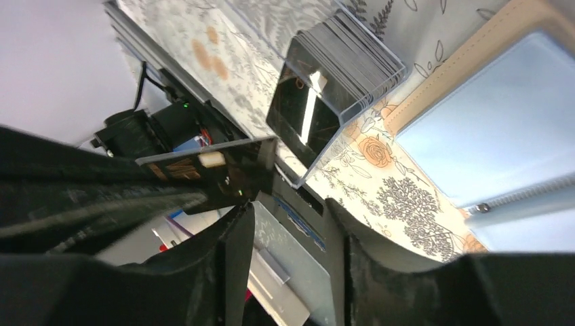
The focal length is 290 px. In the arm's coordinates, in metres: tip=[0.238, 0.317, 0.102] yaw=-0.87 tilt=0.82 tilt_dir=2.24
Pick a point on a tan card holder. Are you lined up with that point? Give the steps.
Tan card holder: pixel (525, 16)
Going straight down, the gripper lands at: (395, 119)
Gap right in the image: about 0.038 m
Gap up in the image: about 0.075 m
Image right, in the arm's axes = (cos(yaw), sin(yaw)) = (cos(-0.87), sin(-0.87)) = (0.645, -0.764)
Image up, in the arm's axes = (-sin(yaw), cos(yaw)) = (0.764, 0.645)
Move = gap right * image right + gap up * image up = 0.038 * (0.645, -0.764) + 0.075 * (0.764, 0.645) = (0.082, 0.019) m
New position = tip + move = (0.238, 0.317) + (0.082, 0.019) = (0.320, 0.336) m
Distance to move = sqrt(0.082^2 + 0.019^2) = 0.084 m
Lined up (within 0.02 m)? 0.084 >= 0.02, so no
